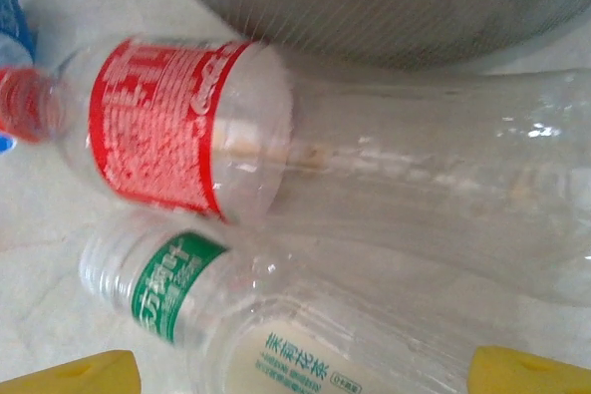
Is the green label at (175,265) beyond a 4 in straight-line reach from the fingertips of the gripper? Nope.
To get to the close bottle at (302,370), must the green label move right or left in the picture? Right.
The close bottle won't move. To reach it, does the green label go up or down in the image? Down.
